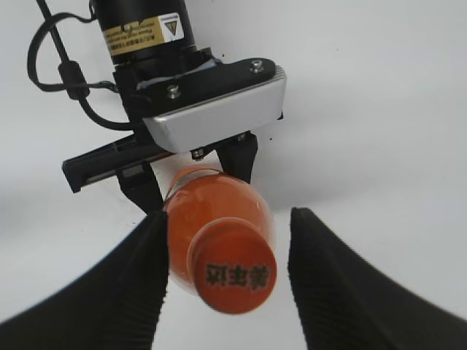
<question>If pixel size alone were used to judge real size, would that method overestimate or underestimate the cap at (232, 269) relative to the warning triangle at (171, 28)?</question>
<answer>overestimate</answer>
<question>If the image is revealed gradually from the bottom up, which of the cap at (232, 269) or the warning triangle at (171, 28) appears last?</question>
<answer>the warning triangle</answer>
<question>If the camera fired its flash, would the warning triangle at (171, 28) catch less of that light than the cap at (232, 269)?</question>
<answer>yes</answer>
